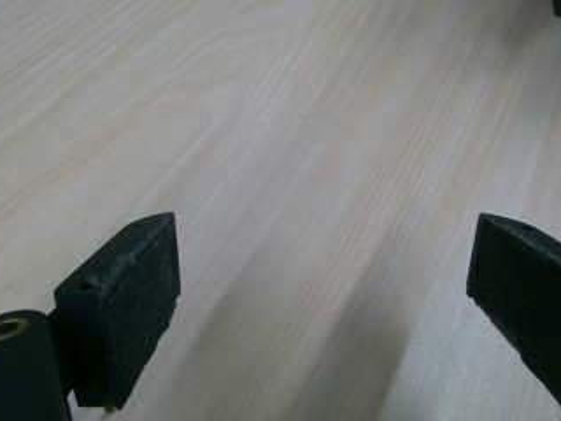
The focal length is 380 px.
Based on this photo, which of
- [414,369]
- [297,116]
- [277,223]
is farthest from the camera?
[297,116]

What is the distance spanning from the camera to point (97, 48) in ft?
0.568

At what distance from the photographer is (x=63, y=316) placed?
6.4 centimetres

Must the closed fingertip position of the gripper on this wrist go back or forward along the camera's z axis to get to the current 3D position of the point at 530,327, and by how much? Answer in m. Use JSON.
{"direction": "back", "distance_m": 0.038}

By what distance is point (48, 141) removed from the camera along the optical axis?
150 millimetres

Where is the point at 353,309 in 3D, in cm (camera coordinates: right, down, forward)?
(2.4, 3.2, 12.4)

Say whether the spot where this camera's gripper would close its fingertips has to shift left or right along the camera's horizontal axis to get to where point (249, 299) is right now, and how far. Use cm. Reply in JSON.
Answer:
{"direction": "left", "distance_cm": 2.3}

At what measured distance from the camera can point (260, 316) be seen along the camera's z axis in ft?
0.401

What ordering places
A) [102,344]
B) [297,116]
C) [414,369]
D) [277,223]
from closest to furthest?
1. [102,344]
2. [414,369]
3. [277,223]
4. [297,116]

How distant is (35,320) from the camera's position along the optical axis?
0.210 ft

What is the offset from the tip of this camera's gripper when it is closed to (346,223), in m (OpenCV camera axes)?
(0.011, -0.003, 0.024)

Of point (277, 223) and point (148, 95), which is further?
point (148, 95)

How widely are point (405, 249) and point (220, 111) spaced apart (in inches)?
3.62

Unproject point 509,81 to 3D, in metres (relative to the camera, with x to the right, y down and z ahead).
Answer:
(0.106, -0.059, 0.172)

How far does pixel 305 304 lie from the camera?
12.4 centimetres

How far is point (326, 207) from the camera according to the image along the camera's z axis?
0.140 m

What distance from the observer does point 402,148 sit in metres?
0.153

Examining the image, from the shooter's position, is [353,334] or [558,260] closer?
[558,260]

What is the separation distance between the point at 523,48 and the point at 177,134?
0.556ft

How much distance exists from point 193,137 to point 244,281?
0.205ft

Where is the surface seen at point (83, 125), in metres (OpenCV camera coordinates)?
(-0.079, -0.034, 0.154)

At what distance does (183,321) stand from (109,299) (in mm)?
60

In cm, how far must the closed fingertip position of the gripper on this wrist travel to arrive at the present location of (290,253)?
2.2

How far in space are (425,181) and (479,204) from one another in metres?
0.022

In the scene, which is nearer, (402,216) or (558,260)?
(558,260)

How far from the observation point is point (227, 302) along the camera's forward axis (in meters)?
0.124
